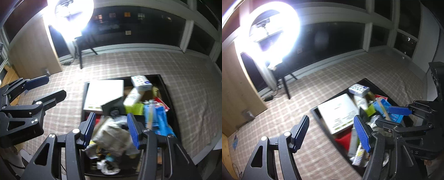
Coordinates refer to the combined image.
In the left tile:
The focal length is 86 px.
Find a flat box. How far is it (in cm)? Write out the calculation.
Pixel: (105, 91)
Endpoints: (86, 95), (123, 95)
Apparent span = 123 - 86 = 37 px
True span ~ 12.3 cm
Distance from the camera = focal length * true span / apparent span = 86 * 12.3 / 37 = 28.6 cm
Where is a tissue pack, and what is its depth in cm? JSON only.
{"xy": [141, 83], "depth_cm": 26.5}
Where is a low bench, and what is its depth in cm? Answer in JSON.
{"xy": [162, 83], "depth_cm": 28.8}
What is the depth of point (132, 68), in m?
0.41
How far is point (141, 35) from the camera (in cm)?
45.9
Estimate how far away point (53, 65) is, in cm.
43.6
